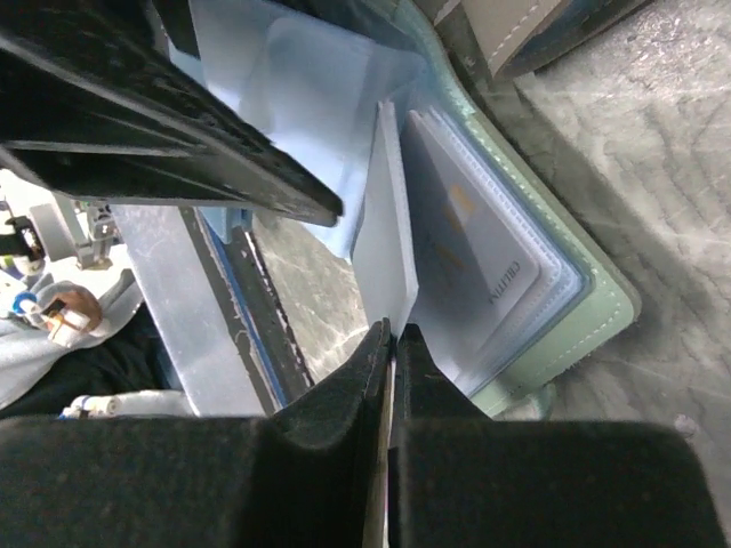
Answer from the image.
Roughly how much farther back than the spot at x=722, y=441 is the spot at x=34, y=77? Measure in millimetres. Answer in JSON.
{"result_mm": 22}
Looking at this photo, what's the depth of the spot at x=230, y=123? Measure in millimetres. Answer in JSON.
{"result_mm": 121}
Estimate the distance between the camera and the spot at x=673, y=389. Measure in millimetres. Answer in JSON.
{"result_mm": 108}
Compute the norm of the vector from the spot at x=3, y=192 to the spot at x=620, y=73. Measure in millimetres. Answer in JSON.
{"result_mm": 2735}
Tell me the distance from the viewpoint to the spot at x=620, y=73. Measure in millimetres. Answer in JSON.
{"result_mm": 95}
